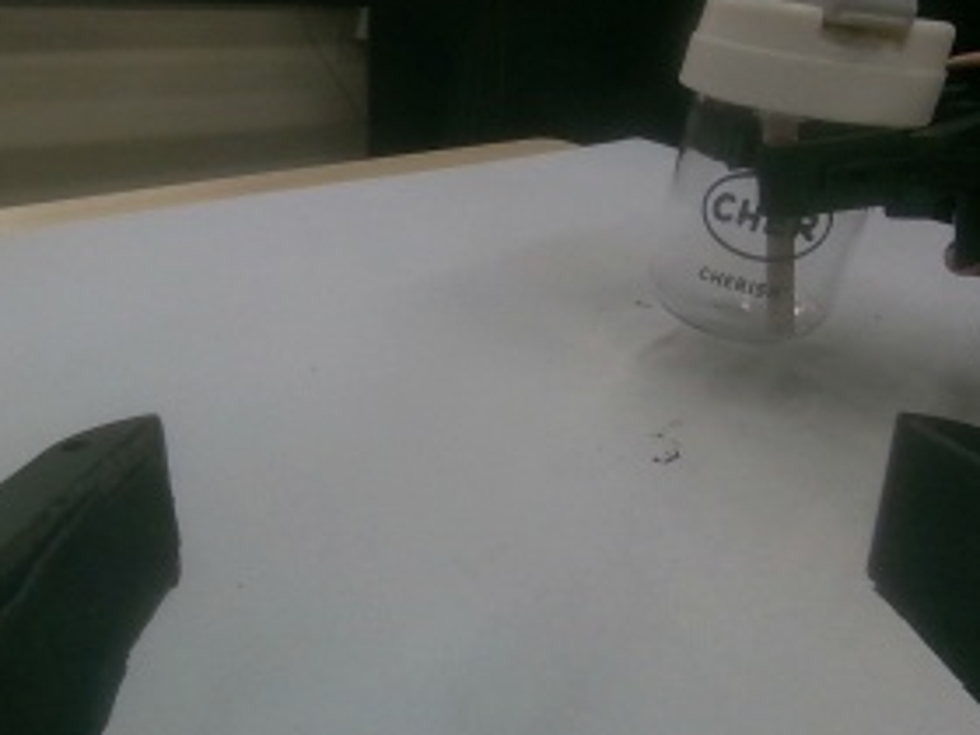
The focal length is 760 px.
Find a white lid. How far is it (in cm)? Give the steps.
Location: (831, 54)
Endpoints: (693, 35), (942, 70)
Apparent span = √((942 - 693)² + (70 - 35)²) = 251 px
Actual span ≈ 7.6 cm
Depth = focal length × actual span / apparent span = 760 × 7.6 / 251 = 23.0 cm
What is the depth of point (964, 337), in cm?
37.5
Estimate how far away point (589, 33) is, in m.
1.140
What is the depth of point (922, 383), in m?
0.326
